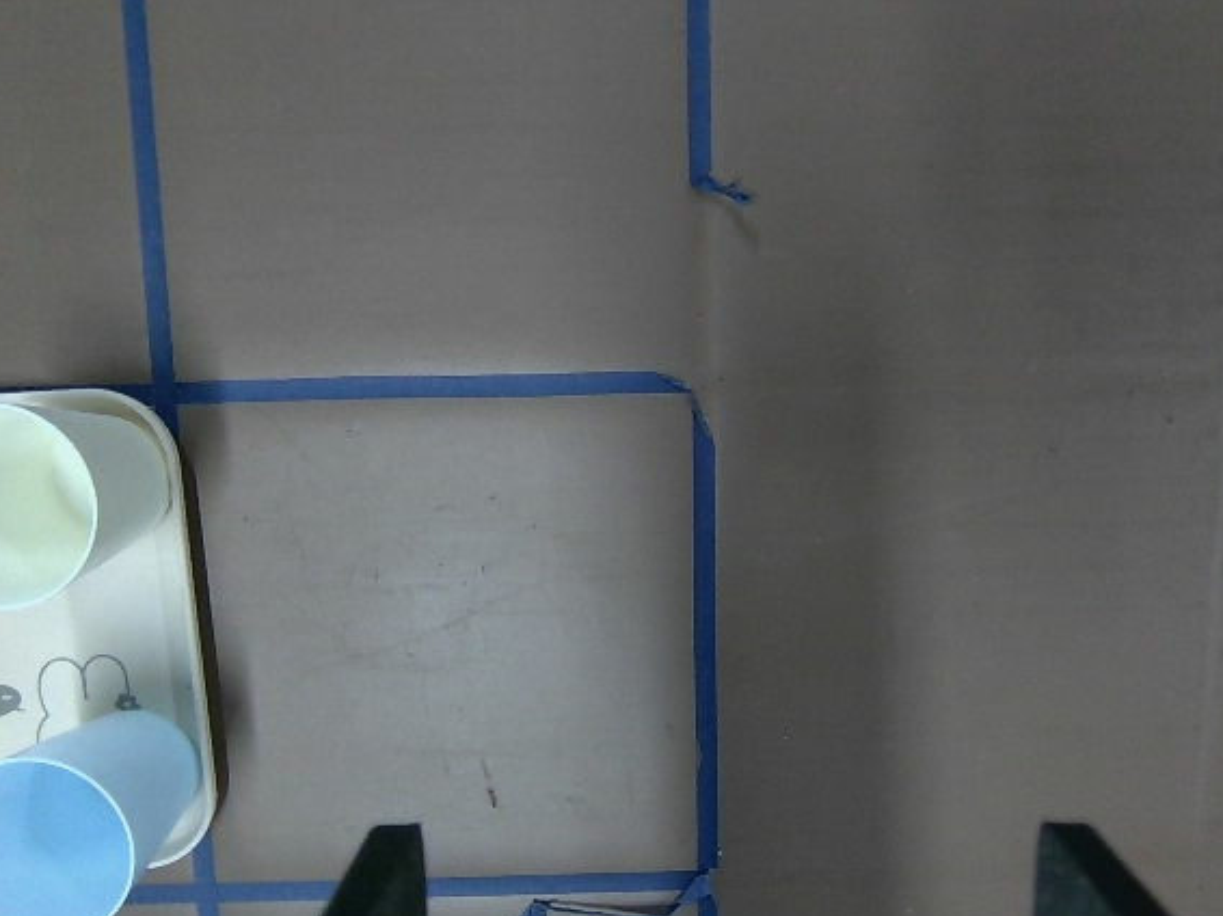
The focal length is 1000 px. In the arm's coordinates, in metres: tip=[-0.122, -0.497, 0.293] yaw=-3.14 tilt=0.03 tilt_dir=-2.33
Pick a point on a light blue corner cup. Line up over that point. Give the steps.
Light blue corner cup: pixel (68, 819)
Where the gripper would land: (679, 551)
Error right in the image ≈ -0.277 m
Error up in the image ≈ -0.113 m
Image right, in the arm's axes = (cos(yaw), sin(yaw)) = (cos(-3.14), sin(-3.14)) = (-1.000, -0.002)
Image up, in the arm's axes = (-sin(yaw), cos(yaw)) = (0.002, -1.000)
Move = error right · image right + error up · image up = -0.277 · (-1.000, -0.002) + (-0.113) · (0.002, -1.000) = (0.277, 0.114) m
Target = tip + move = (-0.122, -0.497) + (0.277, 0.114) = (0.155, -0.383) m
Distance to move = √(0.277² + 0.114²) = 0.300 m
Lined up already (within 0.02 m)? 0.300 ≥ 0.02, so no
